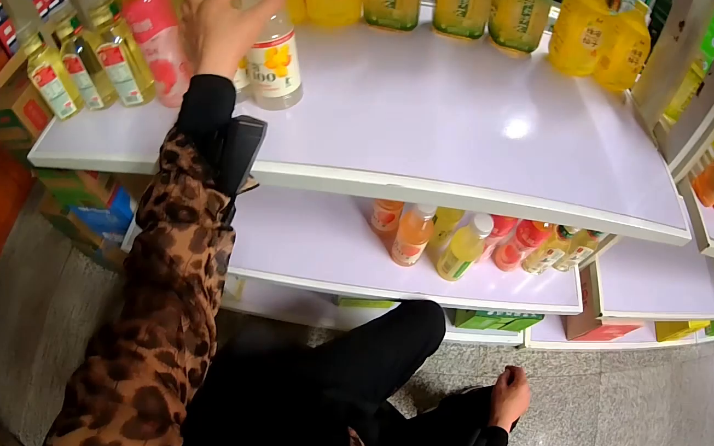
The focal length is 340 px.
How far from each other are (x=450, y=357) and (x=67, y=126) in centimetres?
118.7

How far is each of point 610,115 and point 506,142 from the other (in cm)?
29.0

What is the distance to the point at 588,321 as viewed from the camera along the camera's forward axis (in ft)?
3.04

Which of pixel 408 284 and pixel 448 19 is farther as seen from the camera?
pixel 408 284

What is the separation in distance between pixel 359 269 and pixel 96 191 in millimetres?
635

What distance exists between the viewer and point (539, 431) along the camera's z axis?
91.8cm

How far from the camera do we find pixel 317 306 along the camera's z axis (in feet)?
3.29

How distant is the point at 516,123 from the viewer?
1.410 ft

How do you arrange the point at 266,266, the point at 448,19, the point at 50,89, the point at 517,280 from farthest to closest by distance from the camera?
1. the point at 517,280
2. the point at 266,266
3. the point at 448,19
4. the point at 50,89

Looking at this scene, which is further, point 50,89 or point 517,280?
point 517,280

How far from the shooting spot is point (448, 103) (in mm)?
439

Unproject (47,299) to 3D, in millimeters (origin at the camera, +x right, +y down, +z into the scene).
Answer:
(-1346, 350, 979)

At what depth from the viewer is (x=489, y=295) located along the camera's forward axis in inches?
29.05

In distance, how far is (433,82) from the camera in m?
0.46

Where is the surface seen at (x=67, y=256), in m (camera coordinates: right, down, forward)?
(-1.267, 0.156, 1.072)

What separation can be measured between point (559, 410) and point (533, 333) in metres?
0.36

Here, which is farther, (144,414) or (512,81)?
(512,81)

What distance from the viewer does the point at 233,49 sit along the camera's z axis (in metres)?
0.27

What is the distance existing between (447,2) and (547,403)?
1.27m

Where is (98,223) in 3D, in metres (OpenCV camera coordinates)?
(-0.806, 0.002, 0.828)

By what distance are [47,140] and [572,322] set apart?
4.996 feet

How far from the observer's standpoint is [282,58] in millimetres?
342

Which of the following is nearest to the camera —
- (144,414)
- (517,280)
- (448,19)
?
(144,414)
